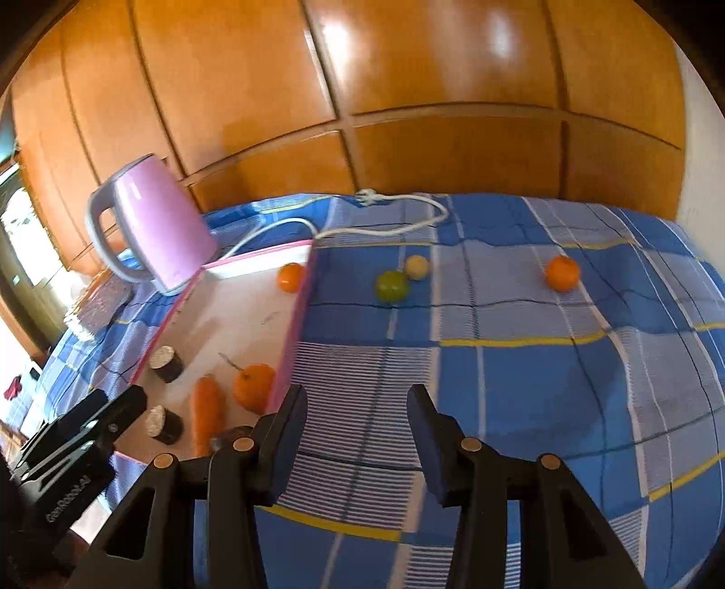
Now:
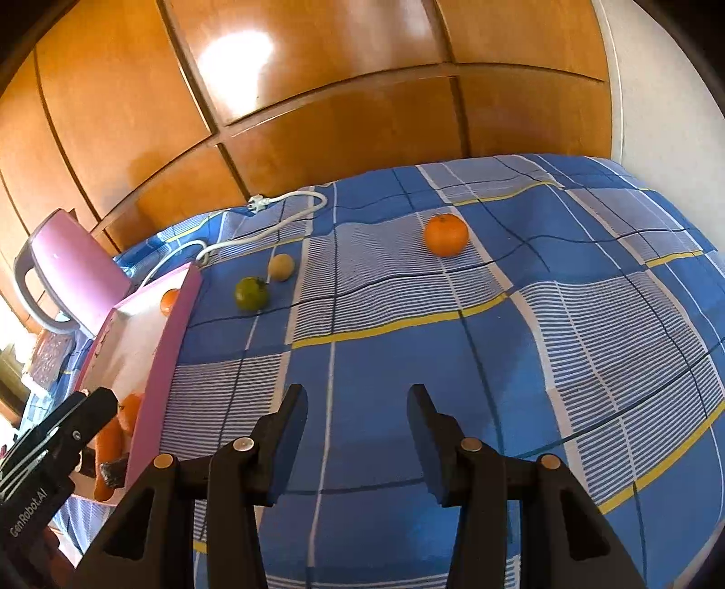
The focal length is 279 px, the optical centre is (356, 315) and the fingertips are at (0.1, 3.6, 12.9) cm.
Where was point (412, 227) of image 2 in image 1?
[529, 258]
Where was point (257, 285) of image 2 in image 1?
[403, 280]
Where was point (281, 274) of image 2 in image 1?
[417, 274]
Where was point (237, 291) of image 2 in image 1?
[380, 281]
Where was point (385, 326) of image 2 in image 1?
[521, 341]
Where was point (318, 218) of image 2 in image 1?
[441, 228]
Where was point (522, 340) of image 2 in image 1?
[618, 368]
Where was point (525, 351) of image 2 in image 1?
[619, 377]
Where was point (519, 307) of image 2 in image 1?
[615, 344]
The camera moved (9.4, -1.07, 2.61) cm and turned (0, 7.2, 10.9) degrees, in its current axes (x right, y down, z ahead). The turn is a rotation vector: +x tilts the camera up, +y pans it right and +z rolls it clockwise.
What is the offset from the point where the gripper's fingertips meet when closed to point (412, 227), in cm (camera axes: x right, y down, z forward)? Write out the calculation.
Match in image 1: (529, 258)
Lens distortion: too large to triangulate
Estimated depth ≈ 27.3 cm
Right of the camera ≈ 5.8 cm
Down from the camera ≈ -9.0 cm
Offset = (right, down, depth) - fingertips = (5.8, -9.0, 27.3) - (0.1, 3.6, 12.9) = (5.7, -12.6, 14.4) cm
Between the fingers? no
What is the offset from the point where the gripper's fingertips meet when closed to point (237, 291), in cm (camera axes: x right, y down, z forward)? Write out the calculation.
Match in image 1: (380, 281)
Lens distortion: too large to triangulate
Estimated depth ≈ 24.2 cm
Right of the camera ≈ -11.1 cm
Down from the camera ≈ -2.3 cm
Offset = (right, down, depth) - fingertips = (-11.1, -2.3, 24.2) - (0.1, 3.6, 12.9) = (-11.2, -5.9, 11.3) cm
Between the fingers? no
